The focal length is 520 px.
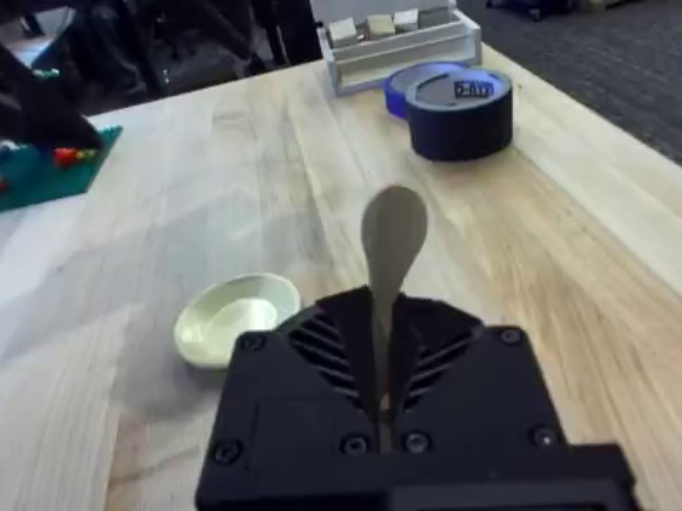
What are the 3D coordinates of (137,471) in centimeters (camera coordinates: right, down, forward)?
(-10.1, 10.9, 26.9)

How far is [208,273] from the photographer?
39.0 cm

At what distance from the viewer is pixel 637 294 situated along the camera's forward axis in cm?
28.5

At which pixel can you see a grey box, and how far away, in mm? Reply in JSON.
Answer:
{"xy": [397, 41], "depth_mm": 610}

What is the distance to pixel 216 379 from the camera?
30.6 centimetres

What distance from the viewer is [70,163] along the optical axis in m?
0.60

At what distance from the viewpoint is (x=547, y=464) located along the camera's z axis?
95mm

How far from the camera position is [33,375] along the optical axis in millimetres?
343

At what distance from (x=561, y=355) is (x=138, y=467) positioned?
0.734 ft

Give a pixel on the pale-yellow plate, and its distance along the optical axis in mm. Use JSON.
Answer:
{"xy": [233, 315], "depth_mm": 339}

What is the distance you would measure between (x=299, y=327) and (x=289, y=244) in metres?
0.25

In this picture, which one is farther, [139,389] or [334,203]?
[334,203]

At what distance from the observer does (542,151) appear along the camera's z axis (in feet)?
1.40

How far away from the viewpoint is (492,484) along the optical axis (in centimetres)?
9.2

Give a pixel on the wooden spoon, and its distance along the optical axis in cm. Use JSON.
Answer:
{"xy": [391, 253], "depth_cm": 17.3}

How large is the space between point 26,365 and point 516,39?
11.091 feet

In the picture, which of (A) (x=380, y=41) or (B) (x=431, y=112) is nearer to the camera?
(B) (x=431, y=112)

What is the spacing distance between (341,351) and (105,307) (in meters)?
0.29

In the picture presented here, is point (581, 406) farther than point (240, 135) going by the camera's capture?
No

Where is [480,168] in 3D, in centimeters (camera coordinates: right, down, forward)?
(11.7, -7.3, 42.5)
